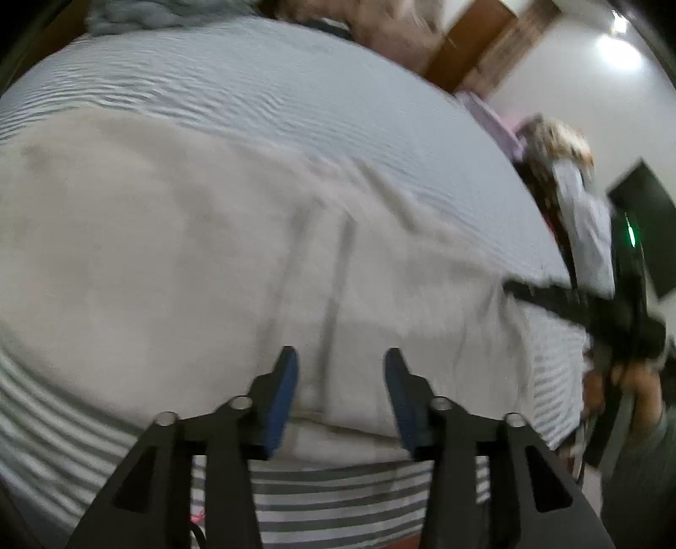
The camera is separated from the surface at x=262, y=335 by 14.9 cm.
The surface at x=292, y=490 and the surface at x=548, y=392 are 39.4 cm apart.
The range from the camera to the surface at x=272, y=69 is 30.6 cm.
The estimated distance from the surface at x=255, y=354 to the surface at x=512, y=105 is 345.1 cm.
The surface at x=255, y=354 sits 14.1 cm from the camera.
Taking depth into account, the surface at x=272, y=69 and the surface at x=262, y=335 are 42.2 cm apart.
